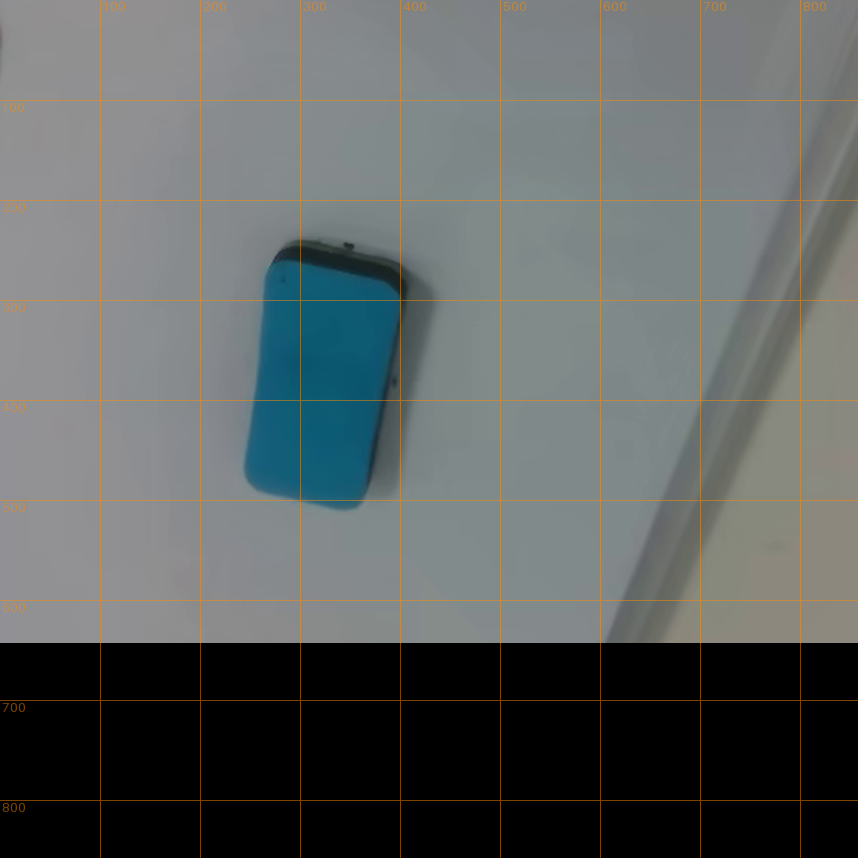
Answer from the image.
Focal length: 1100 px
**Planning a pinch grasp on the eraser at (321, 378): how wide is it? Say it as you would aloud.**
Five centimetres.

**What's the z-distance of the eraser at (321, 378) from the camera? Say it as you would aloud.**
Thirty-nine centimetres.

